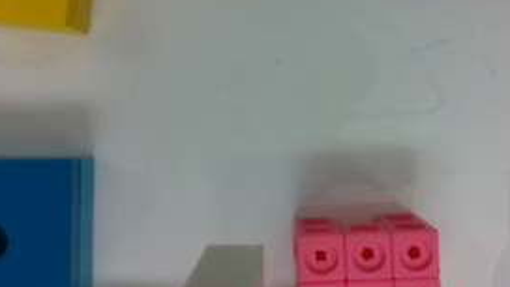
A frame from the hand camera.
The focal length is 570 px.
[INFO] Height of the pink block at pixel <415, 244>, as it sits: 0.039 metres
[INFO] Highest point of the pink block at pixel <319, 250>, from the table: 0.039 metres
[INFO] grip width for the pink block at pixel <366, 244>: 0.018 metres
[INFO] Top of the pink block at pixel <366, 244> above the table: 0.039 metres
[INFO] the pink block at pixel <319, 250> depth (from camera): 0.241 metres
